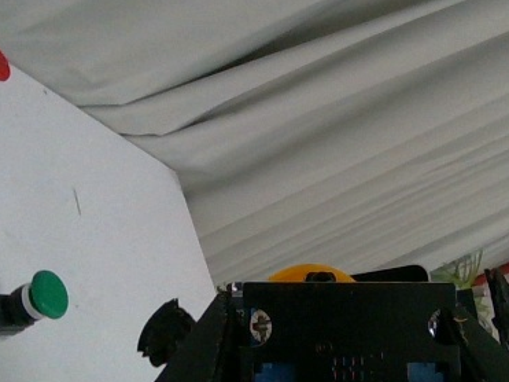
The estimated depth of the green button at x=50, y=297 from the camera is 41 cm.
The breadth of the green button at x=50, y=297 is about 3 cm.
